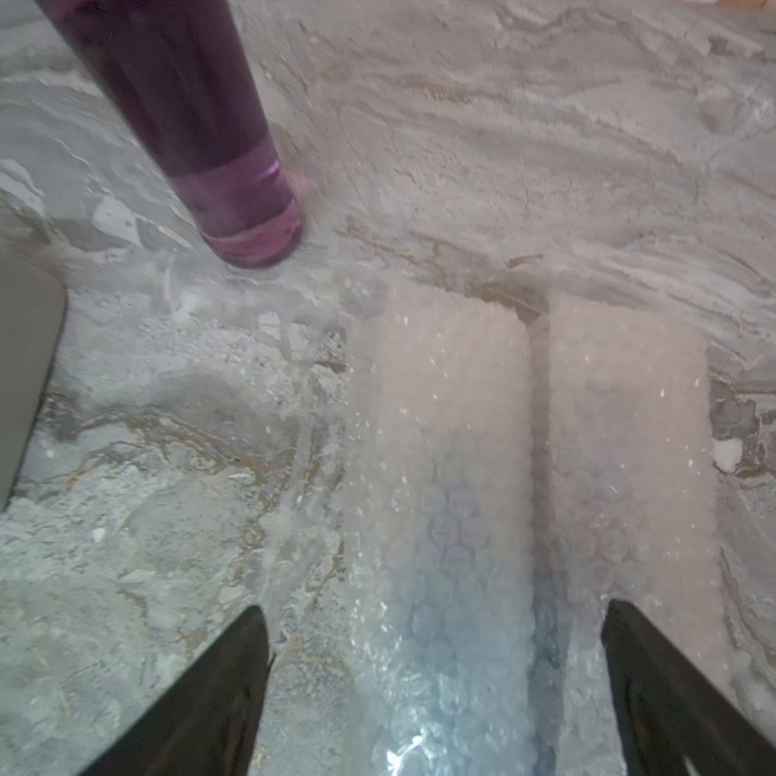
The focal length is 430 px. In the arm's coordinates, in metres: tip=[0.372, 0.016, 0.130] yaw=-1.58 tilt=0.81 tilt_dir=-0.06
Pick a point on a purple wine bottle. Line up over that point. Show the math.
Purple wine bottle: pixel (162, 57)
Going straight down, the gripper lands at: (436, 601)
Error right in the image ~ -0.092 m
Error up in the image ~ 0.154 m
Image right, in the arm's axes = (cos(yaw), sin(yaw)) = (cos(-1.58), sin(-1.58)) = (-0.009, -1.000)
Image up, in the arm's axes = (-sin(yaw), cos(yaw)) = (1.000, -0.009)
Move = error right * image right + error up * image up = -0.092 * (-0.009, -1.000) + 0.154 * (1.000, -0.009) = (0.155, 0.091) m
New position = tip + move = (0.372, 0.016) + (0.155, 0.091) = (0.527, 0.107) m
Distance to move = sqrt(0.155**2 + 0.091**2) = 0.180 m
Already lined up (within 0.02 m)? 0.180 >= 0.02, so no
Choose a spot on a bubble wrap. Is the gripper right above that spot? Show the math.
Bubble wrap: pixel (632, 483)
Going straight down, the gripper lands at: (436, 601)
Error right in the image ~ 0.073 m
Error up in the image ~ 0.039 m
Image right, in the arm's axes = (cos(yaw), sin(yaw)) = (cos(-1.58), sin(-1.58)) = (-0.009, -1.000)
Image up, in the arm's axes = (-sin(yaw), cos(yaw)) = (1.000, -0.009)
Move = error right * image right + error up * image up = 0.073 * (-0.009, -1.000) + 0.039 * (1.000, -0.009) = (0.038, -0.073) m
New position = tip + move = (0.372, 0.016) + (0.038, -0.073) = (0.410, -0.057) m
Distance to move = sqrt(0.038**2 + (-0.073)**2) = 0.082 m
Lined up (within 0.02 m)? 0.082 >= 0.02, so no
